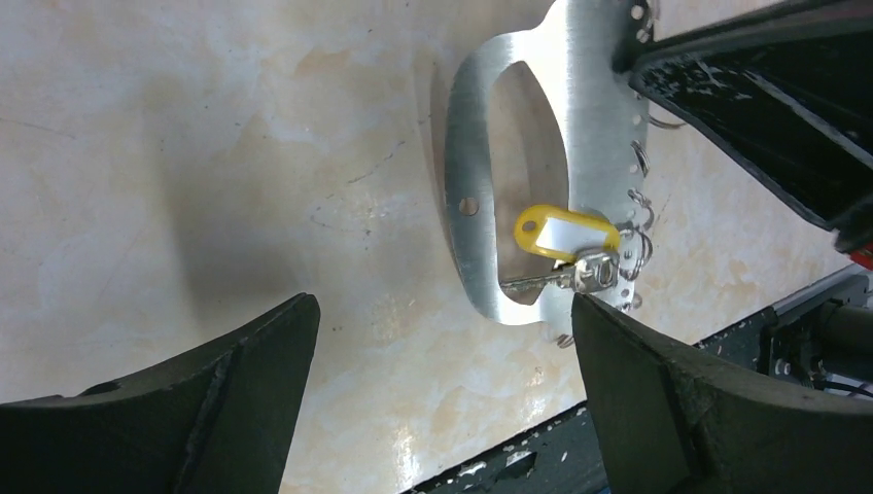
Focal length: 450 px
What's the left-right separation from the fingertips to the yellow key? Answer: right: 1.8 inches
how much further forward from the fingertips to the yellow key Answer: 1.6 inches
